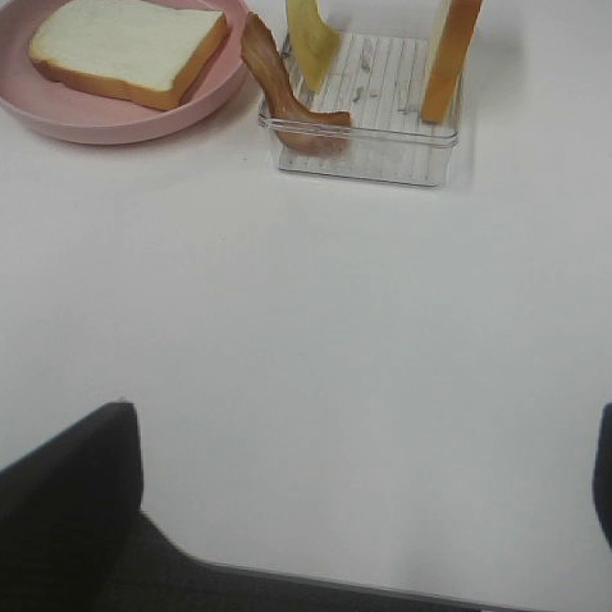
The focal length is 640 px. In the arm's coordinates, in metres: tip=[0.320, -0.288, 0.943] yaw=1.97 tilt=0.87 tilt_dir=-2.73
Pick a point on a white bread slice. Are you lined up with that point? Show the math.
White bread slice: pixel (141, 51)
Where the gripper would land if it went straight down: (369, 564)
Gap right in the picture ≈ -0.164 m
Gap up in the picture ≈ 0.351 m
Picture right, in the arm's axes = (cos(yaw), sin(yaw)) = (cos(1.97), sin(1.97)) = (-0.389, 0.921)
Picture up, in the arm's axes = (-sin(yaw), cos(yaw)) = (-0.921, -0.389)
Move = gap right · picture right + gap up · picture up = -0.164 · (-0.389, 0.921) + 0.351 · (-0.921, -0.389) = (-0.259, -0.288) m
Goal = tip + move = (0.320, -0.288) + (-0.259, -0.288) = (0.061, -0.576) m
Length of the move = √((-0.259)² + (-0.288)²) = 0.387 m
Lined up (within 0.02 m)? 0.387 ≥ 0.02, so no
